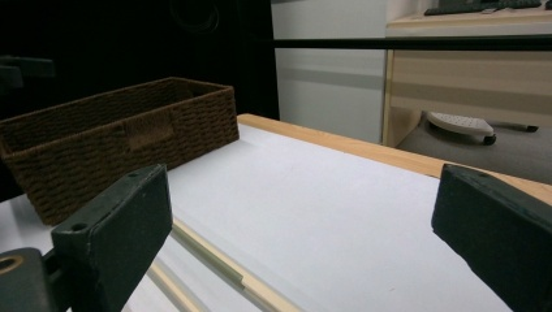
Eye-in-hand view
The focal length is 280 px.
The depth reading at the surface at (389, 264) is 30.4 cm.
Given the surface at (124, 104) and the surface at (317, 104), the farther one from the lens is the surface at (317, 104).
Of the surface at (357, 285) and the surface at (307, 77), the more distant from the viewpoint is the surface at (307, 77).
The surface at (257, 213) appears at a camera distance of 40.5 cm.
